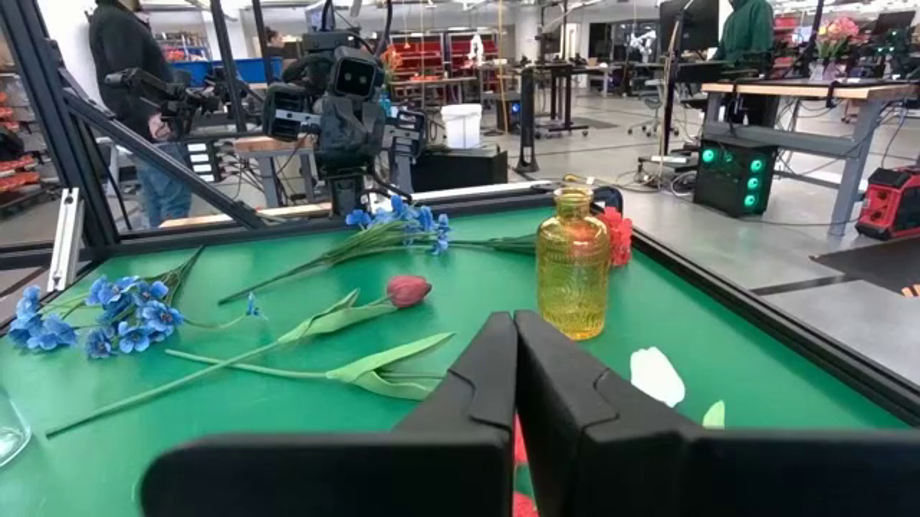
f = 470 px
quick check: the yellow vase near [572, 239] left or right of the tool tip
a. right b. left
a.
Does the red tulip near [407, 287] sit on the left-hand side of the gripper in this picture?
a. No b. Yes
b.
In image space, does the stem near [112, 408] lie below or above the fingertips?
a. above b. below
b.
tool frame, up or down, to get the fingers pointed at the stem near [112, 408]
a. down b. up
a.
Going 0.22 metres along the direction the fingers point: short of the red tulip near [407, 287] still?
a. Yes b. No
a.
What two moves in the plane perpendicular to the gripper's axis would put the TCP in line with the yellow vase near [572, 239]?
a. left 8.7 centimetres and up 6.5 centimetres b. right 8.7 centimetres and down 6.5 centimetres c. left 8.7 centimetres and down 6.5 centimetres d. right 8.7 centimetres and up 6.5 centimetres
b.
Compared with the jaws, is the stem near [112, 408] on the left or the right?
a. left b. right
a.
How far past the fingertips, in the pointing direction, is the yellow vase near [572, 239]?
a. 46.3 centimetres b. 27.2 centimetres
b.
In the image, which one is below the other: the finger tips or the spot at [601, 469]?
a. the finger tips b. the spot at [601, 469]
b.
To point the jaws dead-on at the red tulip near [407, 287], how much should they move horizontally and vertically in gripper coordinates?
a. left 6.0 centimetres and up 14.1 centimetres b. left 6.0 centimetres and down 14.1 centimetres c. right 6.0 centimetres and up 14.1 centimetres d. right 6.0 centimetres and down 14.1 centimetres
b.
